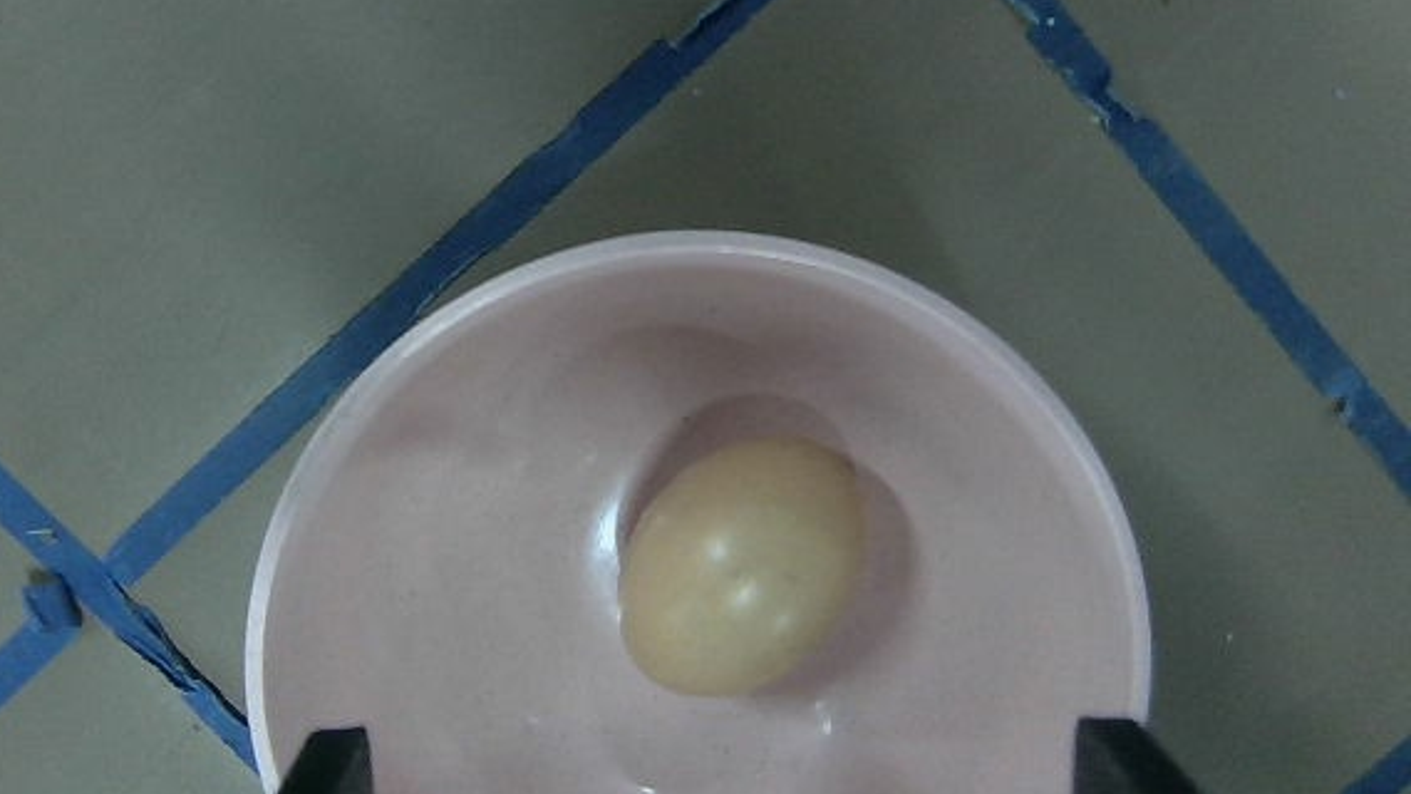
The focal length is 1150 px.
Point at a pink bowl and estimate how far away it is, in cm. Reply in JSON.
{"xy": [432, 609], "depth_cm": 23.4}
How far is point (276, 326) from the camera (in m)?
0.251
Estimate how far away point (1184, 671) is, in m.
0.265
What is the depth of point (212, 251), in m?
0.248
